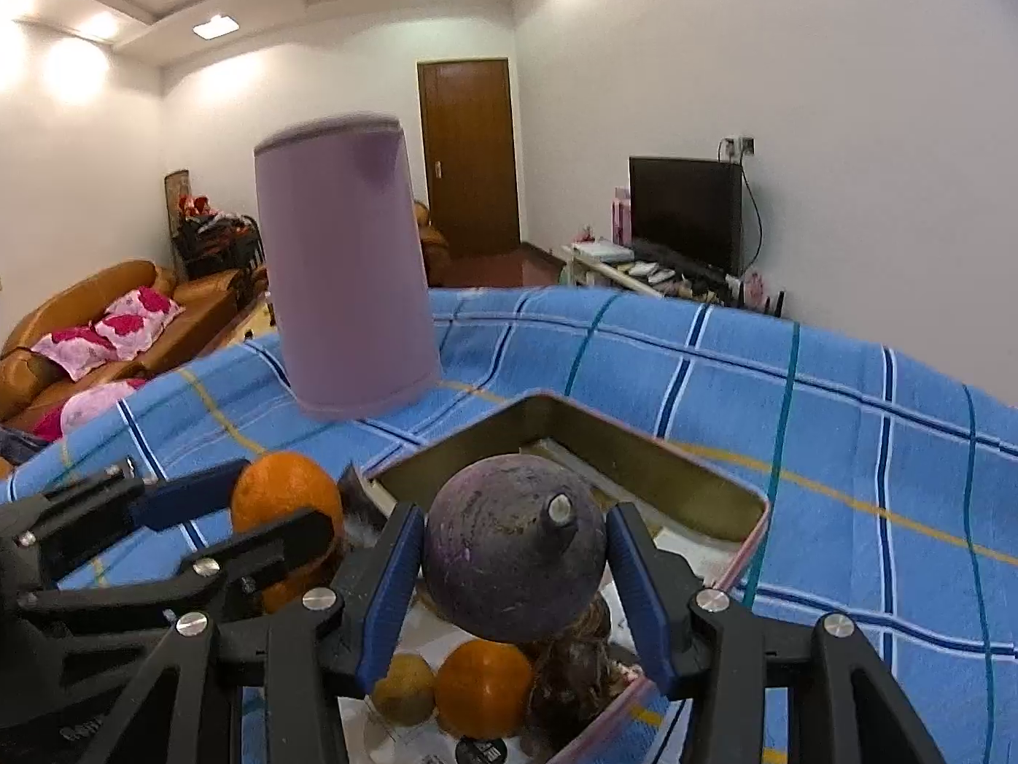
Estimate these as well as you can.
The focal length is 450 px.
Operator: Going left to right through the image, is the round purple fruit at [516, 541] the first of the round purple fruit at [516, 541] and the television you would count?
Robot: yes
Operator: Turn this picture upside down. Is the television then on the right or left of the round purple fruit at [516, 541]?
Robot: left
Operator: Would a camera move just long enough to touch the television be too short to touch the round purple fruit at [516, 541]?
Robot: no
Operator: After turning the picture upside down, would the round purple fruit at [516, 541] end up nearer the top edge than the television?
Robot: yes
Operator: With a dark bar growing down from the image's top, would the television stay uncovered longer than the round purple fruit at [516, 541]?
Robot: no
